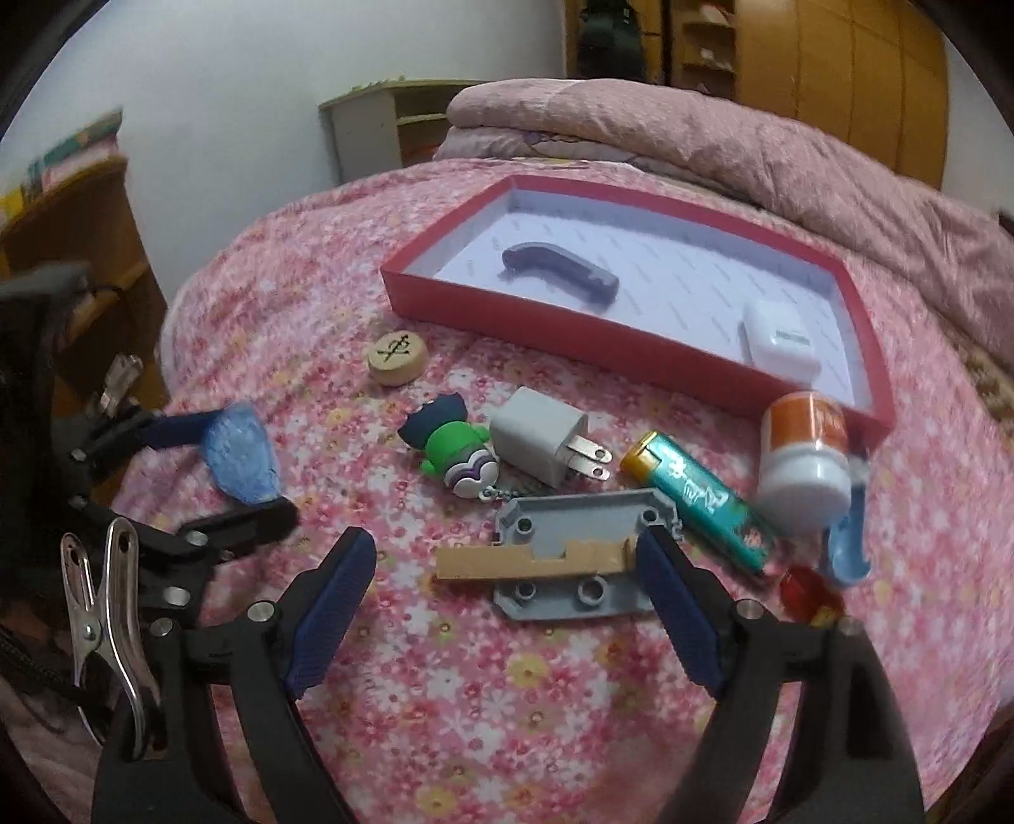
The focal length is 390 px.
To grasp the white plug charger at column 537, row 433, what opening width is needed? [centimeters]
2.9 cm
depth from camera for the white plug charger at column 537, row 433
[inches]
5.4 in
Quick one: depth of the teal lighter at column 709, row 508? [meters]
0.127 m
